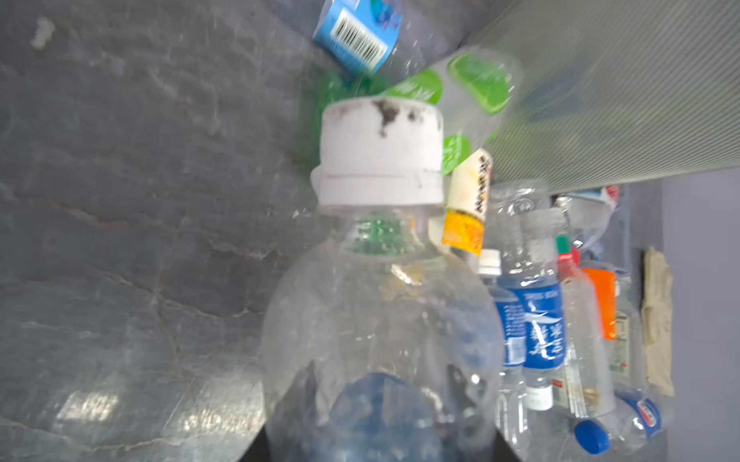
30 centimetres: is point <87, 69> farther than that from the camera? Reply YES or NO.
NO

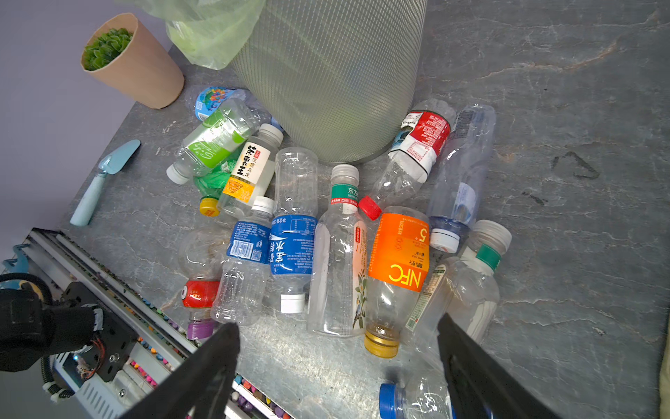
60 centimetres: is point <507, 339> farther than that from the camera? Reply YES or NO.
NO

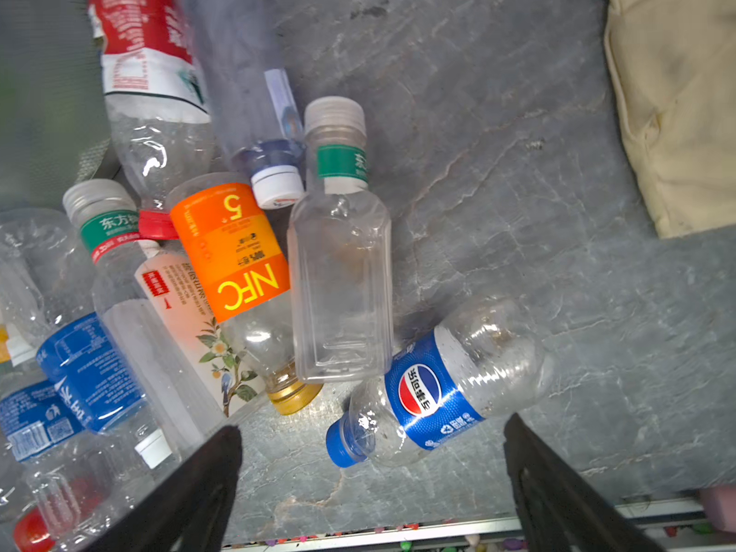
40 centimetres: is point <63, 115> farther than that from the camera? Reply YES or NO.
NO

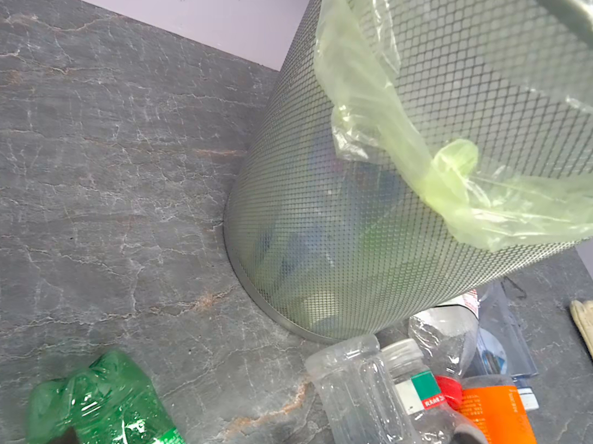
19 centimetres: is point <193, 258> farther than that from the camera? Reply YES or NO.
YES

